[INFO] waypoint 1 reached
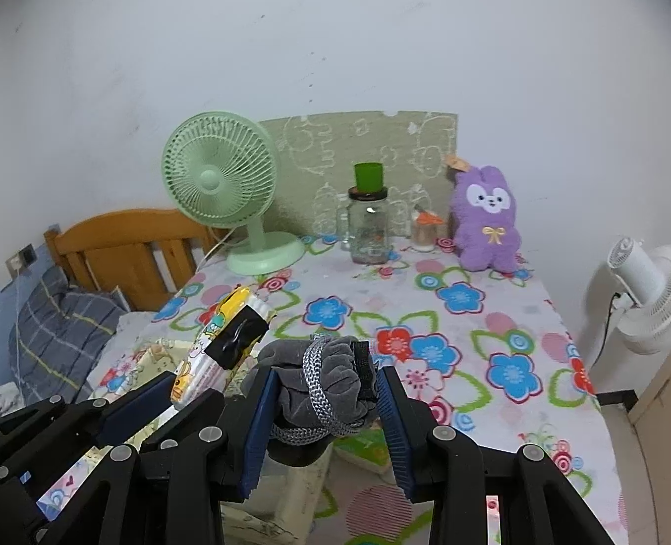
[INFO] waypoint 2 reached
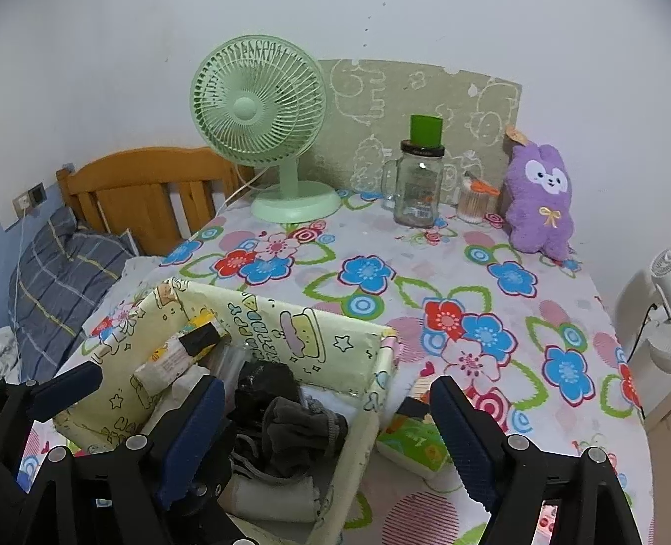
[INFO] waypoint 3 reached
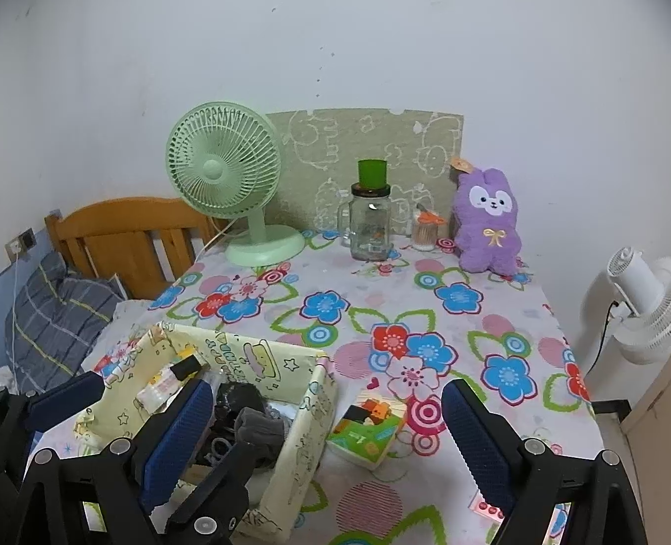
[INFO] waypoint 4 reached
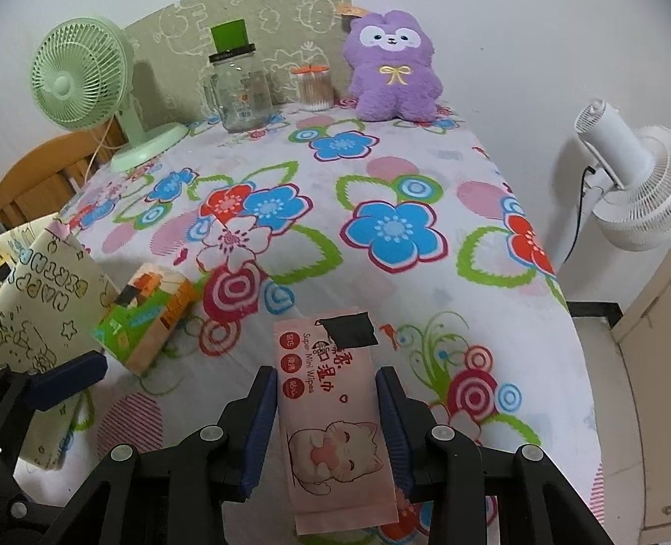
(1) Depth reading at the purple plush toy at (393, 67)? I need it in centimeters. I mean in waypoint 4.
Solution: 35.4 cm or so.
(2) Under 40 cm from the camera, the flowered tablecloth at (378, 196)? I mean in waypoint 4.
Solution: Yes
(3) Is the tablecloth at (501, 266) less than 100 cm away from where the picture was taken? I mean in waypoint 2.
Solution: Yes
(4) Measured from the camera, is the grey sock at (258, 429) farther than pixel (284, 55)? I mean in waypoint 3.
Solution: No
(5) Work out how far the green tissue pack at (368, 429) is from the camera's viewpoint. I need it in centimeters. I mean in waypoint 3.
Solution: I'd say 25.6 cm.
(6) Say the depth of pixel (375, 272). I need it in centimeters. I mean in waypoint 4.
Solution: Estimated at 20.2 cm.
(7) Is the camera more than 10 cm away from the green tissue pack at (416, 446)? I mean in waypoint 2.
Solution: Yes
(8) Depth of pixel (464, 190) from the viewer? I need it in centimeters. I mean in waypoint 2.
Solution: Close to 51.1 cm.
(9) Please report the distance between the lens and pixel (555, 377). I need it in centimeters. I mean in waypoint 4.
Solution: I'd estimate 13.5 cm.
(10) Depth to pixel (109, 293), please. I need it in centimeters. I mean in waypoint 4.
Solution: I'd estimate 18.5 cm.
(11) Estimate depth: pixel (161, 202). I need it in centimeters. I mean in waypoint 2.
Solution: Approximately 77.6 cm.
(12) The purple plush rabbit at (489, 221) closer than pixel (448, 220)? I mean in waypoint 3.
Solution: Yes
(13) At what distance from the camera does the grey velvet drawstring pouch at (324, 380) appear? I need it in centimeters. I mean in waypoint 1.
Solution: Close to 10.6 cm.
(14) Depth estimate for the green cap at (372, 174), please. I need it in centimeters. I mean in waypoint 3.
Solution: 51.2 cm from the camera.
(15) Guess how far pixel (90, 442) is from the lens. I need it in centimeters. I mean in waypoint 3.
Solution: Roughly 15.9 cm from the viewpoint.
